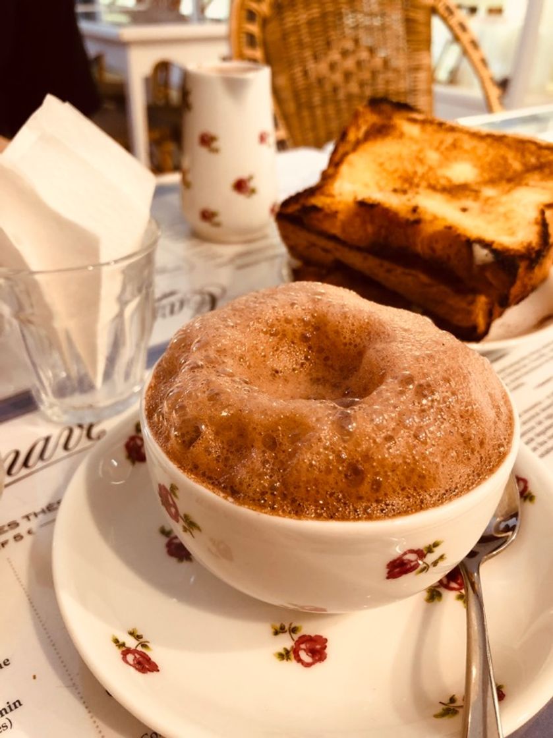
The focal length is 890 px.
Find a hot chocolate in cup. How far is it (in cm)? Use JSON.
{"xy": [324, 448], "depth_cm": 24.4}
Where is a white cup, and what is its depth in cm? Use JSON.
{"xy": [323, 543], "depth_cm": 23.7}
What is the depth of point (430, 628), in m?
0.273
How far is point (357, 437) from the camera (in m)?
0.245
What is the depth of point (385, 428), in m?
0.247
